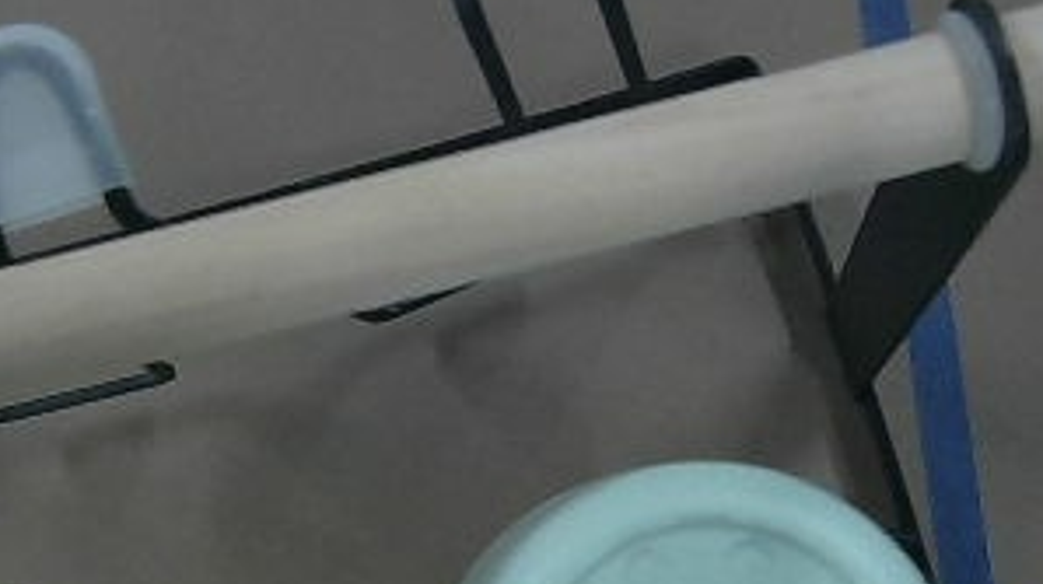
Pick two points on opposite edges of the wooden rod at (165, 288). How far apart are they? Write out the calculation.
True size ≈ 1.4 cm
Edges: (152, 234), (183, 359)
Size in the image = sqrt((183 - 152)^2 + (359 - 234)^2) = 129 px
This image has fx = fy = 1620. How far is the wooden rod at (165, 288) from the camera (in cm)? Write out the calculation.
Depth = focal length * true size / size in the image = 1620 * 1.4 / 129 = 17.6 cm
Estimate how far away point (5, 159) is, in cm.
19.8
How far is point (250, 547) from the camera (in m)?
0.347
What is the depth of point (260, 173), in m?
0.365
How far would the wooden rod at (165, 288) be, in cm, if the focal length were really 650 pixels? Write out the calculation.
Depth = focal length * true size / size in the image = 650 * 1.4 / 129 = 7.1 cm
